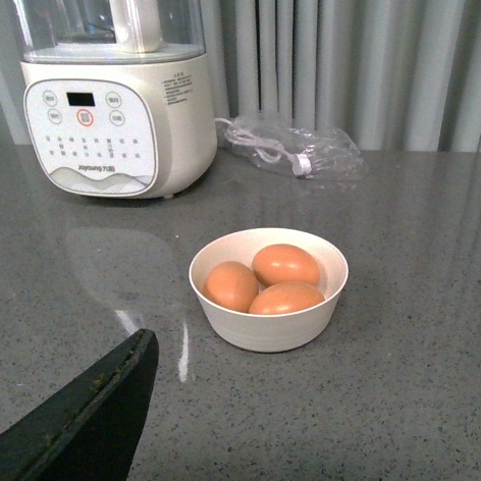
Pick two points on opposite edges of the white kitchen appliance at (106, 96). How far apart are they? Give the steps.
Physical size ~ 20.9 cm
Opposite edges: (25, 104), (208, 87)
Size in the image = sqrt((208 - 25)**2 + (104 - 87)**2) = 184 px
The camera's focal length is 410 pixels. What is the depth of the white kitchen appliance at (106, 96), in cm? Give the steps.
Depth = focal length * physical size / size in the image = 410 * 20.9 / 184 = 46.6 cm
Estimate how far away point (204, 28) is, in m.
0.608
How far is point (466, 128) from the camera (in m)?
0.698
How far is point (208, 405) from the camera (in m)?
0.254
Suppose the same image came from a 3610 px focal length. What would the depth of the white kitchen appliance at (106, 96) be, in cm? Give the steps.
Depth = focal length * physical size / size in the image = 3610 * 20.9 / 184 = 410.0 cm
